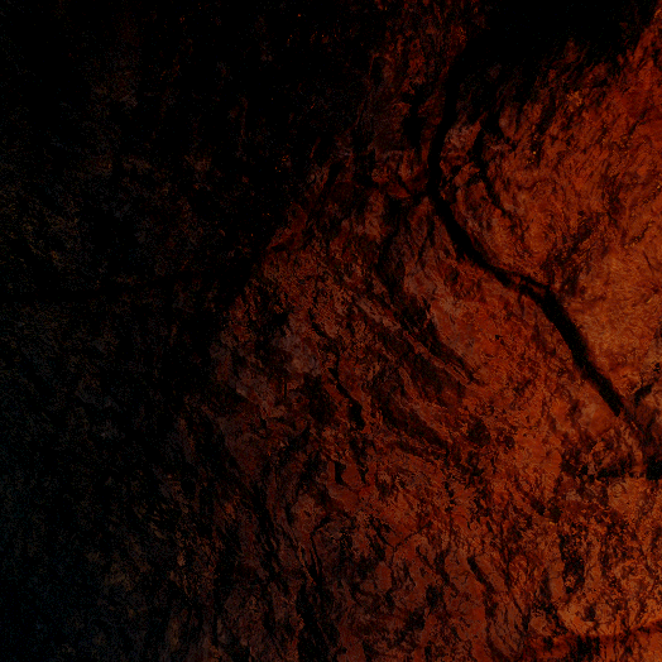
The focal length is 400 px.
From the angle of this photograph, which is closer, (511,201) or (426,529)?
(511,201)

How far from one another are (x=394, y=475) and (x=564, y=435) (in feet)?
2.08

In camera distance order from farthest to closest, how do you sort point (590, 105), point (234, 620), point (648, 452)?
point (234, 620)
point (648, 452)
point (590, 105)

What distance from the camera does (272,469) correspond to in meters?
1.66

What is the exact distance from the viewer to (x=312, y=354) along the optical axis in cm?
160

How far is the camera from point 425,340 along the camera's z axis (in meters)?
1.48

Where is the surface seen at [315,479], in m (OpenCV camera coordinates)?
(-0.06, 0.60, 1.63)

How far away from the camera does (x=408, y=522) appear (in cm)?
158

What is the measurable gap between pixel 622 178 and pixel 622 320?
49cm

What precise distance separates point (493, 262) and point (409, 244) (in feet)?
0.96

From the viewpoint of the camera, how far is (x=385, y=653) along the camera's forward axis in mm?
1536

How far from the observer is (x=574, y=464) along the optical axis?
1.49 m

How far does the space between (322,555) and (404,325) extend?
0.98m

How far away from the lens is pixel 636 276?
1470mm

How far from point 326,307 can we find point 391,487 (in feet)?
2.45

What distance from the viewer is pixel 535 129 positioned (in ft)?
4.33

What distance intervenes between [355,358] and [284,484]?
598 mm

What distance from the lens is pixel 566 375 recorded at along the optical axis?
1.46 metres

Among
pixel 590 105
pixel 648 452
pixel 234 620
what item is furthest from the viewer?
pixel 234 620

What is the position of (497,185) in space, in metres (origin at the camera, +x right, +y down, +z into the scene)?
(0.56, -0.50, 1.37)

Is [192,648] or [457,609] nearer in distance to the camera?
[457,609]

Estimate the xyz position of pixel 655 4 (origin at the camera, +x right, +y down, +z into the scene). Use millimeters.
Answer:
(869, -876, 1087)

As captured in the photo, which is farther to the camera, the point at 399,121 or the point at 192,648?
the point at 192,648
